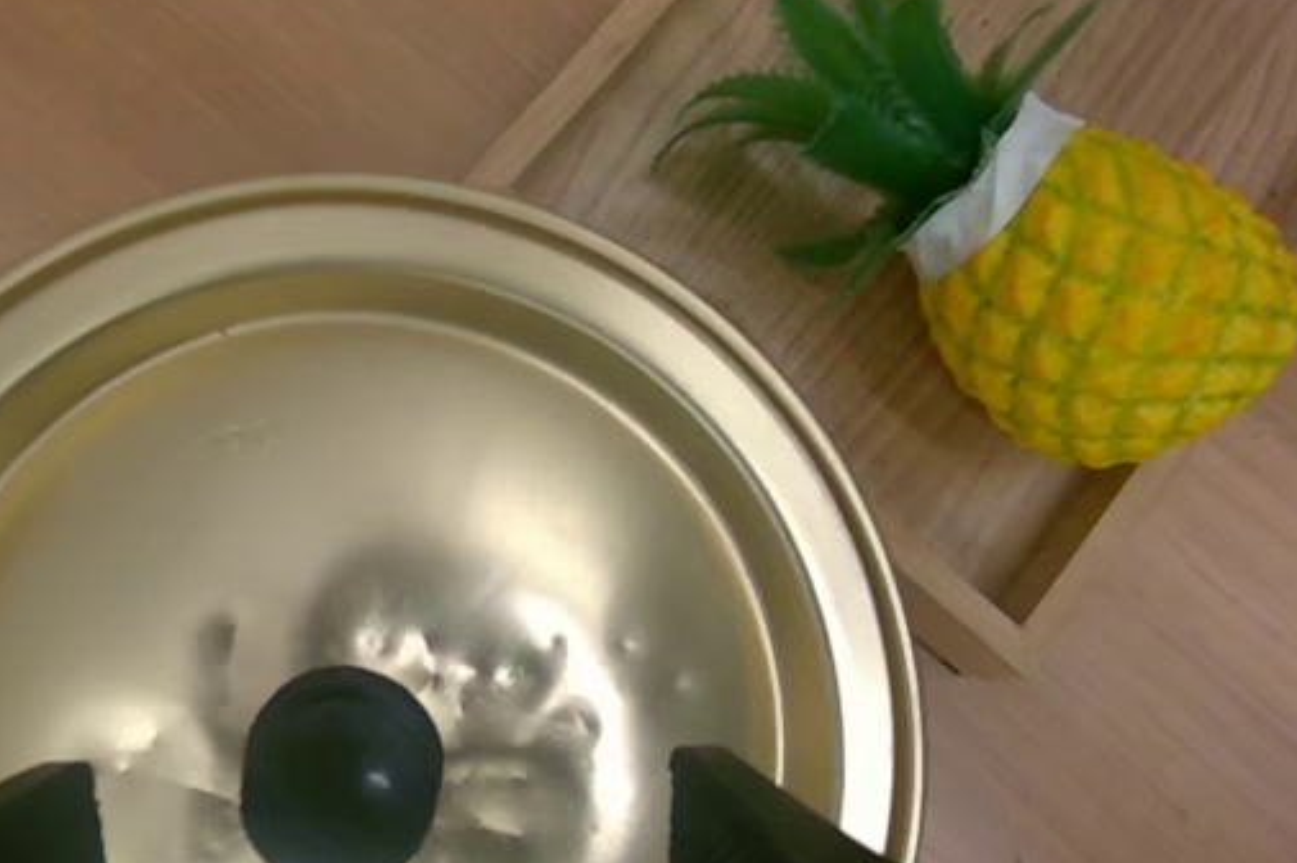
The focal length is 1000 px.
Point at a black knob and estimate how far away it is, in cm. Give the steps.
Position in the image: (345, 761)
Opposite edges: (244, 758), (434, 799)
Span in the image = sqrt((434 - 244)^2 + (799 - 758)^2) = 194 px
Real span: about 2.4 cm
Depth = focal length * real span / span in the image = 1000 * 2.4 / 194 = 12.4 cm
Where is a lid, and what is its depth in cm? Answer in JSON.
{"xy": [270, 430], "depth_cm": 14.8}
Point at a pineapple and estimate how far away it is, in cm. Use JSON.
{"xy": [1110, 299], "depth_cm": 18.1}
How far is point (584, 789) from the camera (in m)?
0.15
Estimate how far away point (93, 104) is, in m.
0.22
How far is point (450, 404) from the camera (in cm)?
15.1
